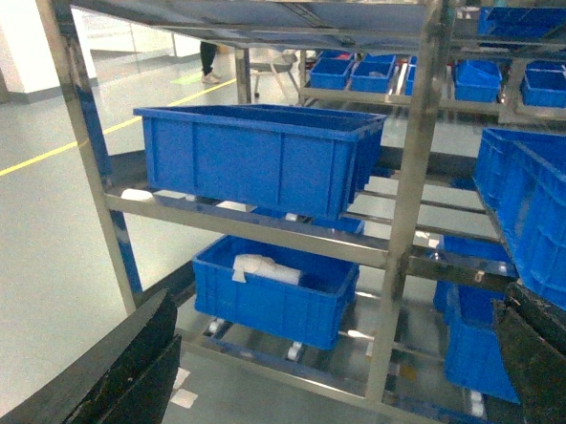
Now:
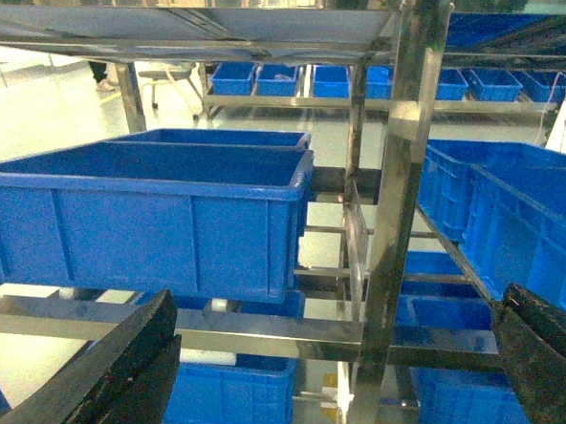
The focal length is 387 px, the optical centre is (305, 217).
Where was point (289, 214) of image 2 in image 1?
[348, 152]
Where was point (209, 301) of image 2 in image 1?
[285, 215]
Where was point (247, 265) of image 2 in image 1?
[314, 189]
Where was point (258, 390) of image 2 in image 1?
[312, 306]
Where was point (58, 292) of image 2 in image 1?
[185, 197]
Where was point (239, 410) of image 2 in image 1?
[296, 321]
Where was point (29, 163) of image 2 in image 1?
[175, 111]
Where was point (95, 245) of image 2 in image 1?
[213, 165]
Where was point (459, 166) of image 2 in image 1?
[505, 143]
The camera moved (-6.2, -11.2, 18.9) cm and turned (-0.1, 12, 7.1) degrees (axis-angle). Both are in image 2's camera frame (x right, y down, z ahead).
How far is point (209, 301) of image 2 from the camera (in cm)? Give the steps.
Same point in image 1: (285, 215)
Lens distortion: small
Corrected for the turn = (285, 215) rotated by (0.1, -12, -7.1) degrees = (202, 222)
Shift in y = 222 - 301 = -79 px
Pixels from centre = 222 - 217 = 5 px
Depth = (focal length · move down - pixels from centre · move ahead) / shift = (387 · (-11.2) - 5 · 18.9) / (-79) = (-4334.4 - 94.5) / (-79) = -4428.9 / (-79) = 56.1 cm
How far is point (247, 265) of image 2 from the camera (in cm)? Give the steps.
Same point in image 1: (314, 189)
Lens distortion: small
Corrected for the turn = (314, 189) rotated by (0.1, -12, -7.1) degrees = (229, 192)
Shift in y = 192 - 265 = -73 px
Pixels from centre = 192 - 217 = -25 px
Depth = (focal length · move down - pixels from centre · move ahead) / shift = (387 · (-11.2) - (-25) · 18.9) / (-73) = (-4334.4 - (-472.5)) / (-73) = -3861.9 / (-73) = 52.9 cm
